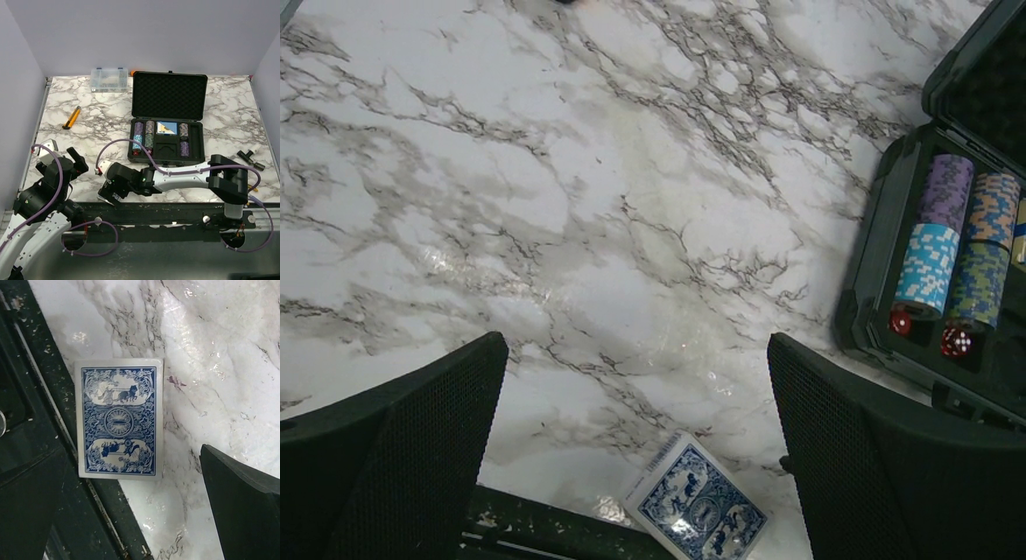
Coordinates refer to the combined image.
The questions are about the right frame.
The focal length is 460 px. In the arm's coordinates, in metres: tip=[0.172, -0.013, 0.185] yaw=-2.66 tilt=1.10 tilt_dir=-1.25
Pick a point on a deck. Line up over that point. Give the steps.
Deck: at (695, 508)
Going straight down, the gripper lands at: (568, 361)
Gap right in the image: about 0.086 m
Gap up in the image: about -0.097 m
Image right, in the arm's axes = (cos(yaw), sin(yaw)) = (cos(-2.66), sin(-2.66)) = (-0.886, -0.463)
Image up, in the arm's axes = (-sin(yaw), cos(yaw)) = (0.463, -0.886)
Move = gap right * image right + gap up * image up = 0.086 * (-0.886, -0.463) + (-0.097) * (0.463, -0.886) = (-0.121, 0.046) m
Target = tip + move = (0.172, -0.013) + (-0.121, 0.046) = (0.051, 0.033) m
Distance to move = sqrt((-0.121)^2 + 0.046^2) = 0.129 m
Lined up before moving (within 0.02 m)? 0.129 >= 0.02, so no
